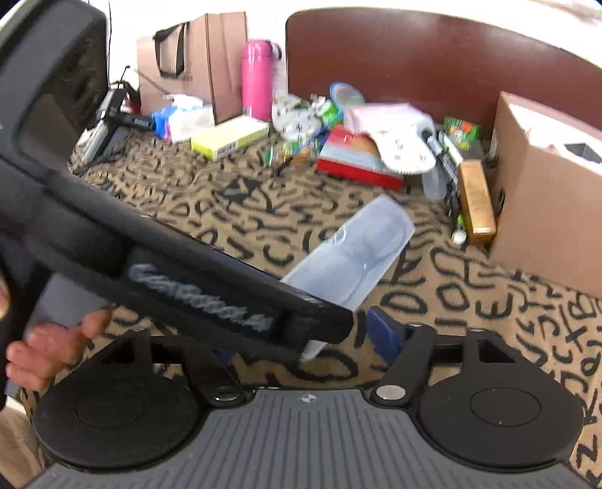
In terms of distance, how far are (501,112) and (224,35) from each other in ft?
1.765

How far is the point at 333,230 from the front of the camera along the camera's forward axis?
0.255 metres

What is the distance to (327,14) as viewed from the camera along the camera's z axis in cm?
38.6

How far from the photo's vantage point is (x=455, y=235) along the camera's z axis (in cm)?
24.0

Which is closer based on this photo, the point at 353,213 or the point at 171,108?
the point at 353,213

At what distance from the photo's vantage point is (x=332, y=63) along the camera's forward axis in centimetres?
44.4

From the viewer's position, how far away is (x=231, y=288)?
0.065 m

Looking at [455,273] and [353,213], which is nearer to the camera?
[455,273]

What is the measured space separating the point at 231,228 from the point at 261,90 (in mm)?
393

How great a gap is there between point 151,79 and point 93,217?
764mm

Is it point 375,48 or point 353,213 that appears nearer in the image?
point 353,213

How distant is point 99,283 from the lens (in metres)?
0.048

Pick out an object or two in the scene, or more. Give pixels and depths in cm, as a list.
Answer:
- paper bag [192, 62]: 48.5 cm

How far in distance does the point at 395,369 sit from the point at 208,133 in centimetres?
45.6

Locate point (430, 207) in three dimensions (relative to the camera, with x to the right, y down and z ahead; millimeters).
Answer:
(134, -41, 285)

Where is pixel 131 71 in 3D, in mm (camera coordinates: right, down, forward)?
(-560, -551, 632)

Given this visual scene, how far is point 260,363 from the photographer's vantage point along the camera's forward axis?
15.4 centimetres

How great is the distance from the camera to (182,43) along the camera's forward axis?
1.526ft
